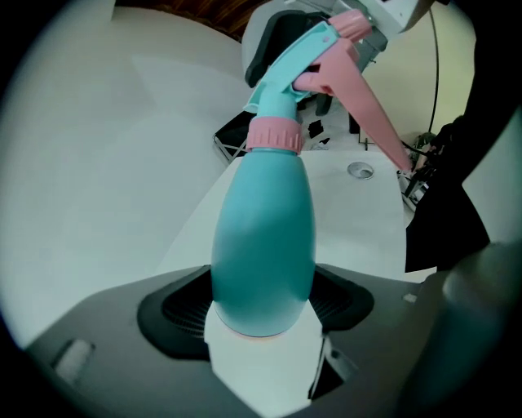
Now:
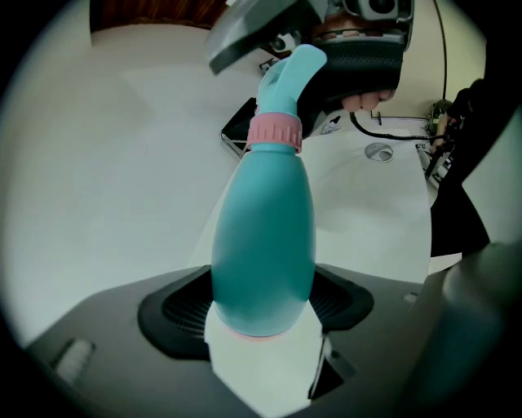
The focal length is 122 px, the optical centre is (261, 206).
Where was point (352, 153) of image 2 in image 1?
[337, 169]
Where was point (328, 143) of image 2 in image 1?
[316, 158]
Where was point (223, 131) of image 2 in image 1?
[216, 134]
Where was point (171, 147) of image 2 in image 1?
[163, 141]
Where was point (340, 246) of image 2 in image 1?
[319, 253]
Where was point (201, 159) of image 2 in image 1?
[190, 158]
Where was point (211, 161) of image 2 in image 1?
[200, 162]
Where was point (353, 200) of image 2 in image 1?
[334, 212]
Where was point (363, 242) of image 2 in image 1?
[341, 251]
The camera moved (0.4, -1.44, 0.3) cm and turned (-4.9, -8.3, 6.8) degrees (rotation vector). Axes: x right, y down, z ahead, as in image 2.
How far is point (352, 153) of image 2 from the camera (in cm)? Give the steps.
In image 1: (337, 169)
Lens distortion: too large to triangulate
Estimated depth ~ 23.5 cm
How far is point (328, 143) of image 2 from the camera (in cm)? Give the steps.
In image 1: (316, 158)
Lens distortion: too large to triangulate
Estimated depth ~ 28.9 cm
